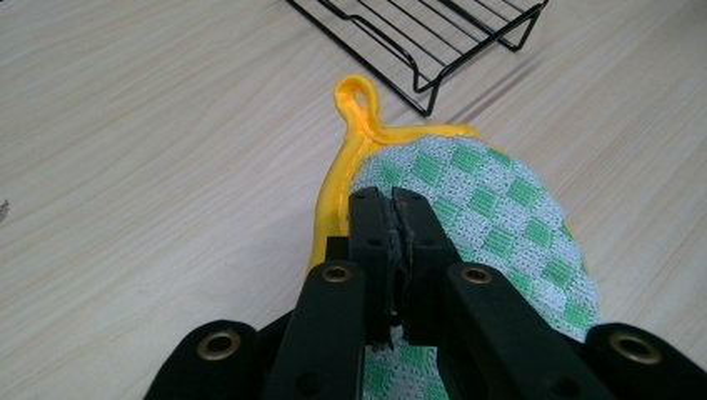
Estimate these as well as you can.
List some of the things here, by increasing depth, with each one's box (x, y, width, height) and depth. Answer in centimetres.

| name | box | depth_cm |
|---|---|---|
| green checkered pot holder | [350, 135, 250, 265] | 14.2 |
| black wire rack | [287, 0, 262, 117] | 29.9 |

